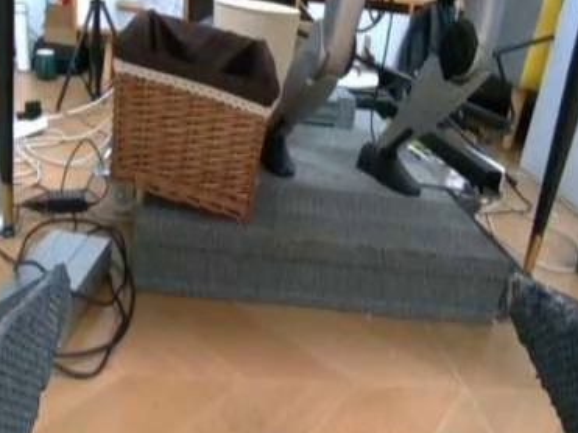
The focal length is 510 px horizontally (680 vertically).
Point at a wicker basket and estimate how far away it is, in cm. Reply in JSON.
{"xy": [190, 139], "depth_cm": 97.8}
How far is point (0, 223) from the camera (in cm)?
115.9
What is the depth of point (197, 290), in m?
1.029
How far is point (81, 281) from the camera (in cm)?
93.6
